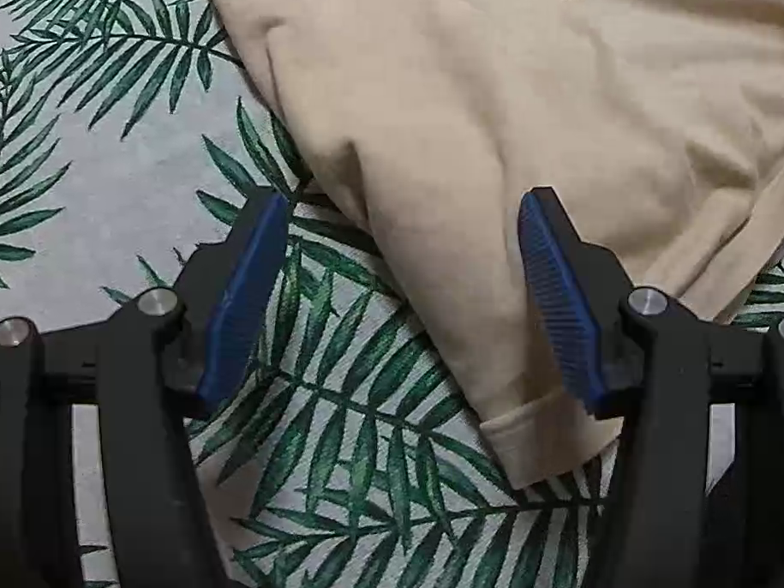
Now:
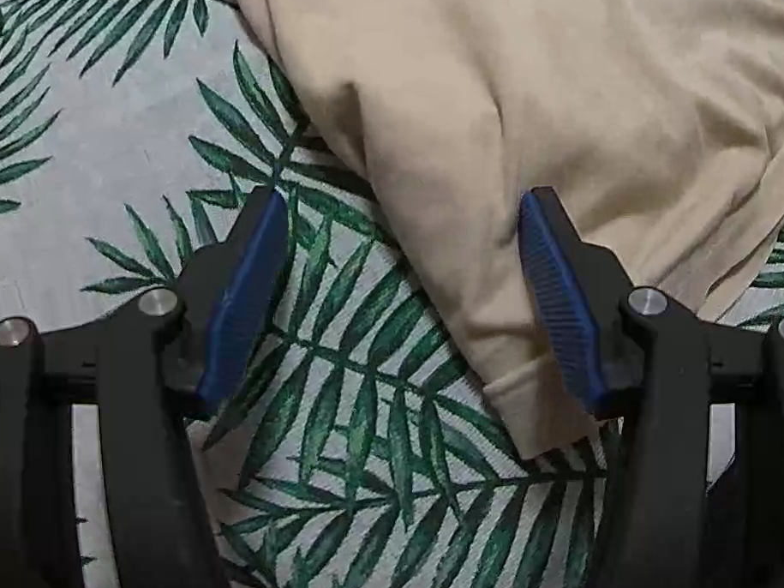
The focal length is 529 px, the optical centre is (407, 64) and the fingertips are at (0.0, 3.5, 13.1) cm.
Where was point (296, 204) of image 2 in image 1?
[299, 256]
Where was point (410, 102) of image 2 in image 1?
[409, 154]
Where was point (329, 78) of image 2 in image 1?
[330, 135]
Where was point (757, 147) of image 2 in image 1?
[745, 188]
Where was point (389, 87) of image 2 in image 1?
[388, 141]
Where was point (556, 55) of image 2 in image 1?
[551, 105]
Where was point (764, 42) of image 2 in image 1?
[753, 85]
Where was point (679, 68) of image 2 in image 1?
[671, 113]
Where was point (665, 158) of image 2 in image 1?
[659, 201]
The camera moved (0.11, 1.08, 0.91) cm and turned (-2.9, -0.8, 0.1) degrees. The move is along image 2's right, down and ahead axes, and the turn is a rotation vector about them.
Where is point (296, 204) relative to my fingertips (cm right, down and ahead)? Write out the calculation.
Same point in image 1: (299, 256)
Lens distortion: too large to triangulate
Depth: about 14.0 cm
Right of the camera: about -3.1 cm
Down from the camera: about 3.9 cm
From the fingertips = (right, down, depth) - fingertips = (-3.1, 3.9, 14.0) - (0.0, 3.5, 13.1) = (-3.1, 0.4, 0.9) cm
If I closed now, would that point be between the fingertips? maybe
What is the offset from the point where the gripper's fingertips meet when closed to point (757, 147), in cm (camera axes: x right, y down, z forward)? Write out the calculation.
Same point in image 1: (745, 188)
Lens distortion: too large to triangulate
Depth: about 14.7 cm
Right of the camera: about 11.7 cm
Down from the camera: about 2.8 cm
From the fingertips = (right, down, depth) - fingertips = (11.7, 2.8, 14.7) - (0.0, 3.5, 13.1) = (11.7, -0.7, 1.6) cm
If I closed now, would that point be between the fingertips? no
